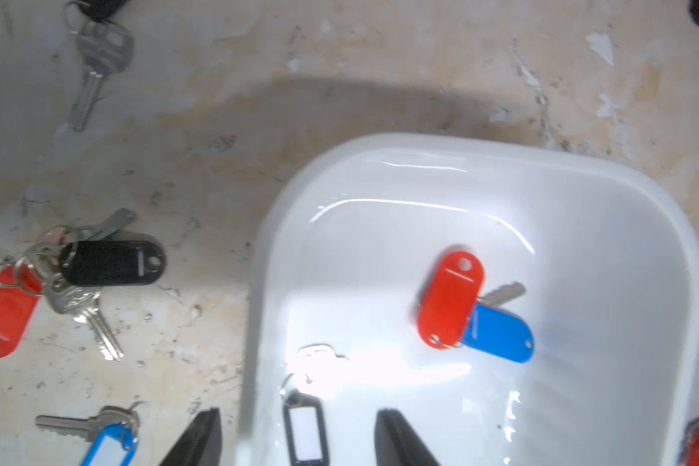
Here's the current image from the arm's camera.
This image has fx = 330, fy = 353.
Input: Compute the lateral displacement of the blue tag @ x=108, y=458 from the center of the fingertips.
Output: left by 108 mm
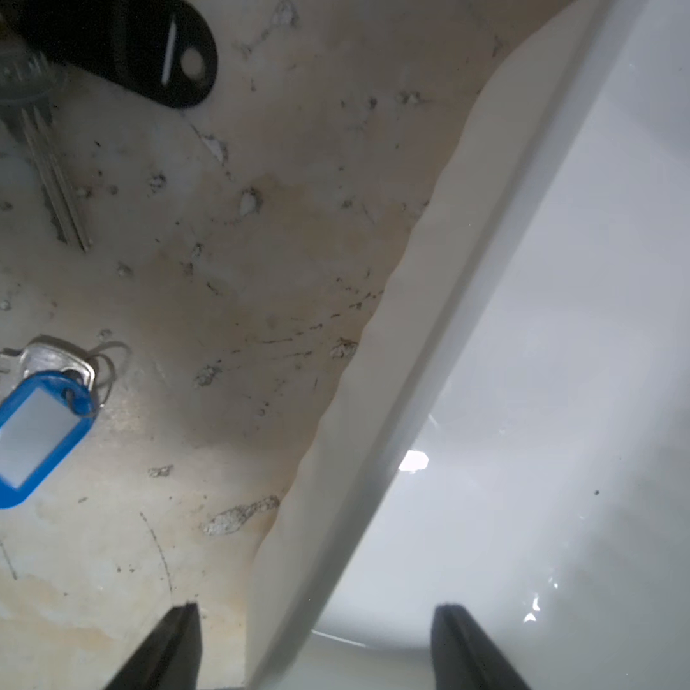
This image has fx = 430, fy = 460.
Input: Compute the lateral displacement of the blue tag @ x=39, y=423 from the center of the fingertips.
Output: left by 86 mm
